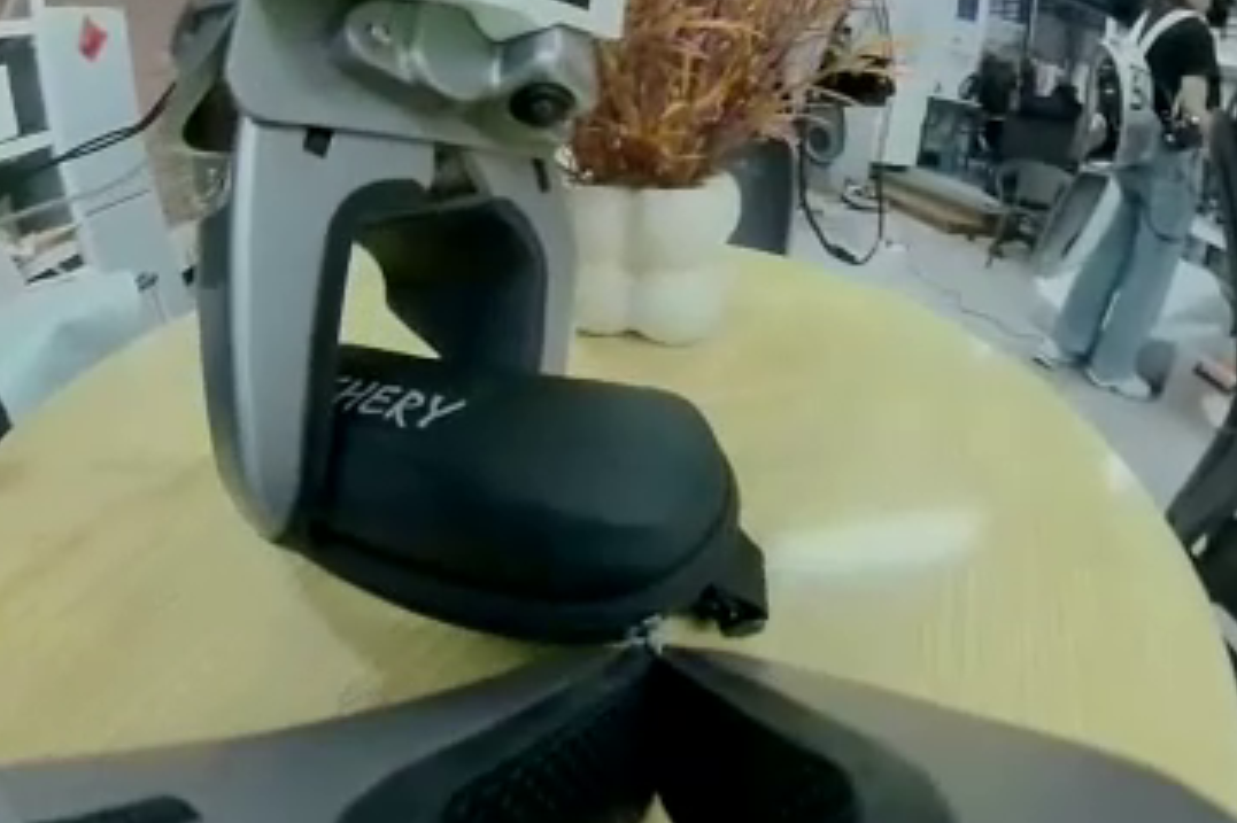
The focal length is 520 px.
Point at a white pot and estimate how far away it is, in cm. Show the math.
Location: (652, 266)
Endpoints: (654, 191), (662, 342)
Size in the image = √((662 − 654)² + (342 − 191)²) = 151 px
Actual size ≈ 7.4 cm
Depth = focal length × actual size / size in the image = 520 × 7.4 / 151 = 25.5 cm
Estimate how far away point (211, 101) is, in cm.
9.7
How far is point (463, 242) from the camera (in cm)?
16.6
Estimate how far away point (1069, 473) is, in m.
0.184
